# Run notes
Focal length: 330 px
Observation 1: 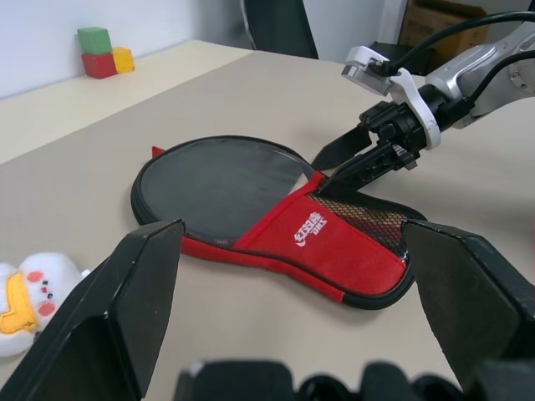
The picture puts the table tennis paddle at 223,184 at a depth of 35.3 centimeters.
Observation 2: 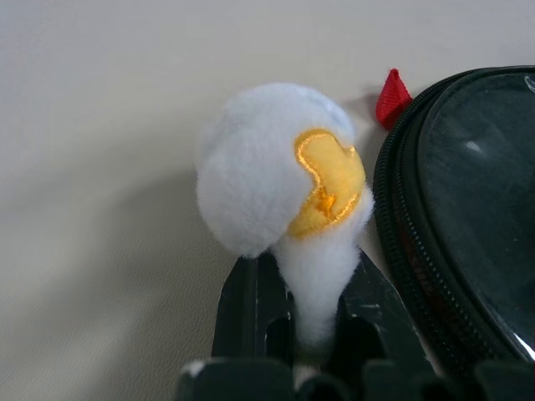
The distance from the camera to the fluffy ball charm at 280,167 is 6.2 centimeters.
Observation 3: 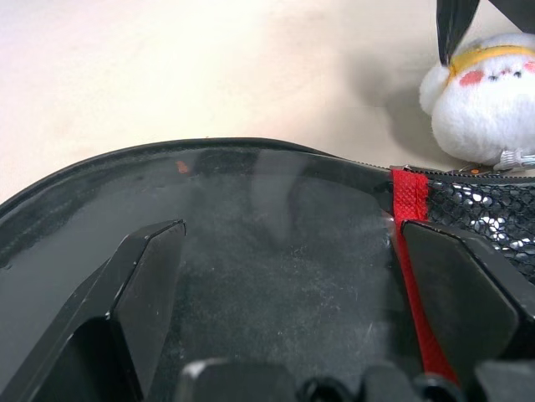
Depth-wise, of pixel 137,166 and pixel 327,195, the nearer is pixel 327,195.
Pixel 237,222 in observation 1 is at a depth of 30.6 centimeters.
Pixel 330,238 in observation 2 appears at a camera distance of 6.6 centimeters.
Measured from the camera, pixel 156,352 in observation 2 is 8.8 centimeters away.
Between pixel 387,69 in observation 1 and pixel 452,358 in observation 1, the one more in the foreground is pixel 452,358 in observation 1.
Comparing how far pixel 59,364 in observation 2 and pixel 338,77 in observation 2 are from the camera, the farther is pixel 338,77 in observation 2.
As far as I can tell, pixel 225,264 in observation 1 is 27.6 centimeters from the camera.
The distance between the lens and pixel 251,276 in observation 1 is 26.8 centimeters.
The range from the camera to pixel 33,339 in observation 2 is 8.7 centimeters.
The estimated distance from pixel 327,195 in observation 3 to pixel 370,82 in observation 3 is 11.0 centimeters.
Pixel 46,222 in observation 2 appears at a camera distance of 10.6 centimeters.
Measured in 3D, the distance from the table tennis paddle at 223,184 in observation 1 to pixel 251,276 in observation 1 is 12.1 centimeters.
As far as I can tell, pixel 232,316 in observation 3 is 10.2 centimeters from the camera.
